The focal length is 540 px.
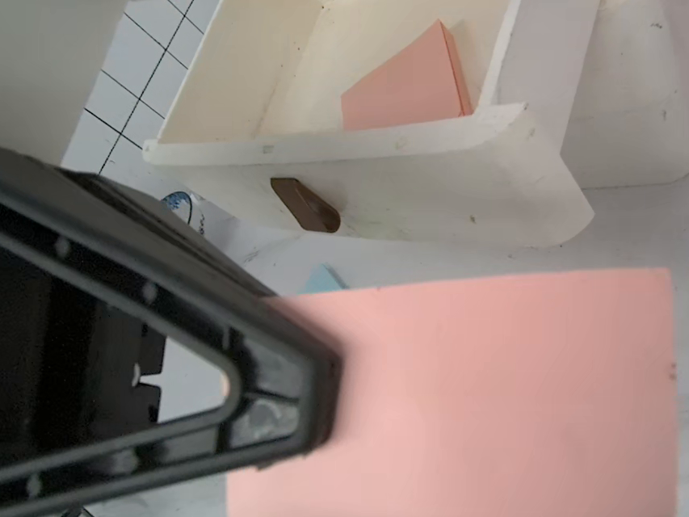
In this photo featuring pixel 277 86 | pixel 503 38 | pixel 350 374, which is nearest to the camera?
pixel 350 374

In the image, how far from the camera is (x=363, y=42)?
0.374 metres

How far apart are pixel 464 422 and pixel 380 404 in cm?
1.3

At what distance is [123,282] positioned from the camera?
0.099 meters

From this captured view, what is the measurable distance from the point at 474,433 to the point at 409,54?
0.282 metres

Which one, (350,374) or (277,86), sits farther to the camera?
(277,86)

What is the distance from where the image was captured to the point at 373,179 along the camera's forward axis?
0.780 ft

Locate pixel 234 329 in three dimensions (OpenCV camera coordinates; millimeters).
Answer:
(-16, 10, 88)

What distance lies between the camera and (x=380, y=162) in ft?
0.721

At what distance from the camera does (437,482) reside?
0.255 feet

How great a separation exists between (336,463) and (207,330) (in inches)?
1.15

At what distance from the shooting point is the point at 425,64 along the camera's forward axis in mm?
312

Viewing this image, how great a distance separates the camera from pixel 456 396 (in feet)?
0.261

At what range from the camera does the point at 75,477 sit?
0.334ft

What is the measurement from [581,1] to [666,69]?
0.291 ft

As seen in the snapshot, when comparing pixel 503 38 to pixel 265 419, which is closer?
pixel 265 419

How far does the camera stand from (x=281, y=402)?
0.083m

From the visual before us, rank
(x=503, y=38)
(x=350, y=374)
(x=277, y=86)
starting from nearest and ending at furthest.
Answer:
(x=350, y=374) → (x=503, y=38) → (x=277, y=86)

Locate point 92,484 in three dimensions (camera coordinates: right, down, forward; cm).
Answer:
(-4.1, 3.6, 9.9)

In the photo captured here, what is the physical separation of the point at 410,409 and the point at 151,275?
1.78 inches

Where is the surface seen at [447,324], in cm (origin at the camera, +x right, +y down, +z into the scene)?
(1.6, 1.0, 8.3)
